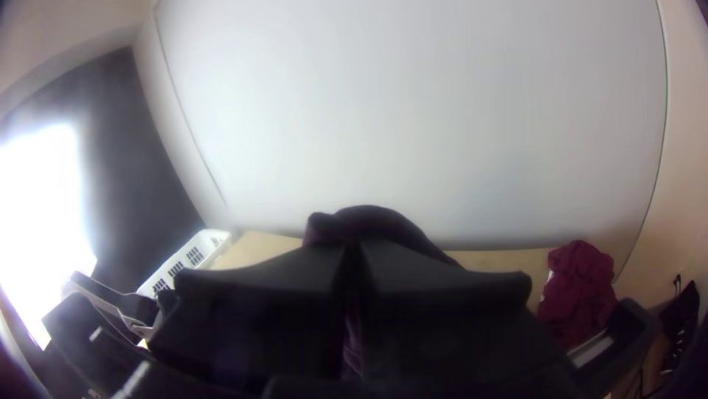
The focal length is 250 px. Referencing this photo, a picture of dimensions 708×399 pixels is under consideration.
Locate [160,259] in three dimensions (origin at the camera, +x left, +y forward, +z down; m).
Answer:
(1.416, 1.357, 0.657)

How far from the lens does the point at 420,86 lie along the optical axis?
55.0 centimetres

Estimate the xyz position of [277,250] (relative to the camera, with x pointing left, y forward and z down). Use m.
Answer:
(0.268, 0.826, 0.281)

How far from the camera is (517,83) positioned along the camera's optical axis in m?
0.445

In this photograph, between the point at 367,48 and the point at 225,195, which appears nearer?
the point at 367,48

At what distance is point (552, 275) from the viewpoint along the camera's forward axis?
0.382 m

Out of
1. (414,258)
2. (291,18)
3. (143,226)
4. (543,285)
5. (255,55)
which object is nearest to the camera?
(414,258)

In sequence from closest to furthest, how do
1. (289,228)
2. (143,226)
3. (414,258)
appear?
1. (414,258)
2. (289,228)
3. (143,226)

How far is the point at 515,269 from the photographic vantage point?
1.520 feet

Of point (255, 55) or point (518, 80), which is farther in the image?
point (255, 55)

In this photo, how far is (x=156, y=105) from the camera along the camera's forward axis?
4.049 feet

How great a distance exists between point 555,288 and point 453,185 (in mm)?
376

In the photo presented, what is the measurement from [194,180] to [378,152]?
130.1 cm

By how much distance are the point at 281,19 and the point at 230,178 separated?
78.9 cm

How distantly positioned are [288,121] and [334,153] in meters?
0.184

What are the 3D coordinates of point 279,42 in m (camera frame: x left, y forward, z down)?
(0.218, 0.652, -0.371)

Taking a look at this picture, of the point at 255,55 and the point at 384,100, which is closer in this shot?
the point at 384,100

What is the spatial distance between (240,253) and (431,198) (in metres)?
0.719

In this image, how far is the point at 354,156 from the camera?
729mm

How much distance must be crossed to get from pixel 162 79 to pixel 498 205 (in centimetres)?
166.4

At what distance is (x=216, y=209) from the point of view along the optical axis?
138.0cm

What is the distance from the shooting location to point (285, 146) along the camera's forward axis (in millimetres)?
837

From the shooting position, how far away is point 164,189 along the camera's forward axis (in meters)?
1.451
